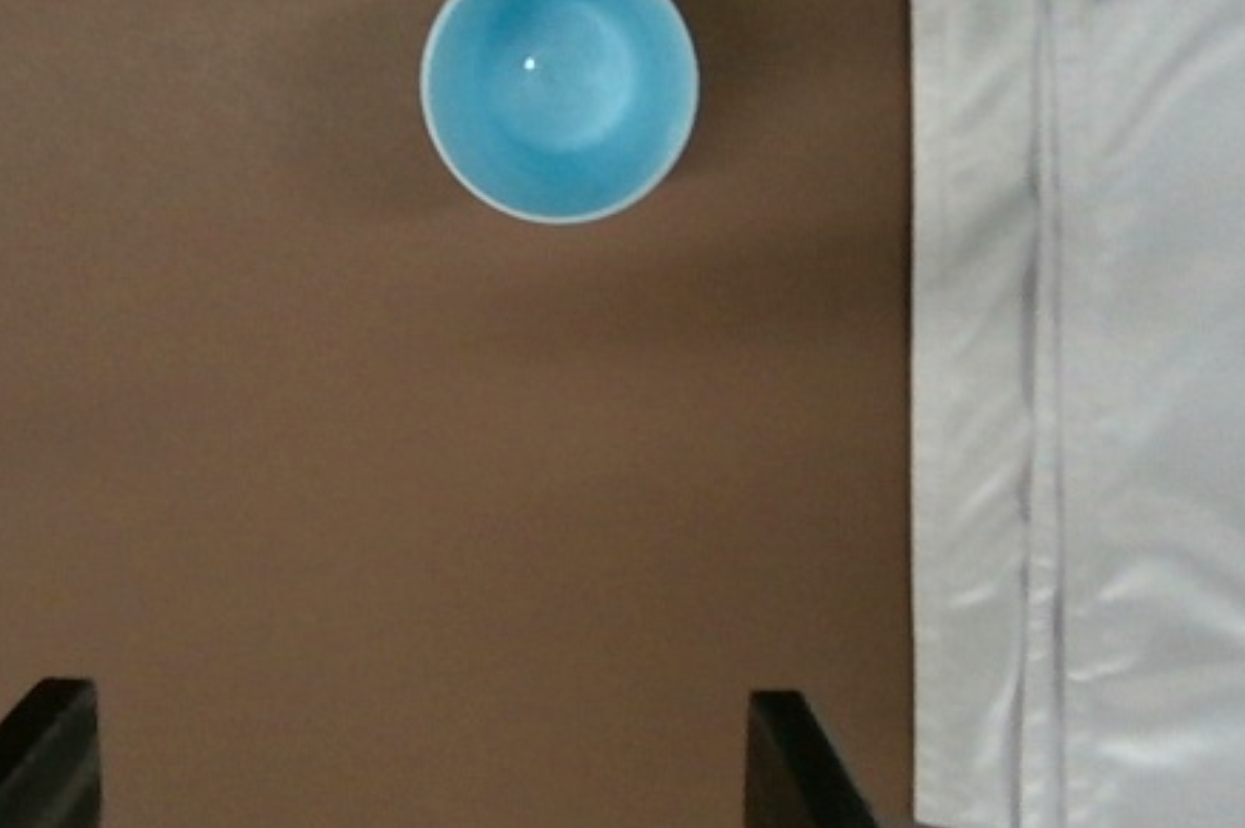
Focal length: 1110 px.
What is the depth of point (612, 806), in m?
0.455
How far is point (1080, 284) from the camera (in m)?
0.388
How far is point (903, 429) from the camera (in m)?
0.407
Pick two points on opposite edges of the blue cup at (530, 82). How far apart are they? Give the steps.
True size: about 7.8 cm
Edge pixels: (421, 82), (698, 82)
Apparent size = 698 - 421 = 277 px
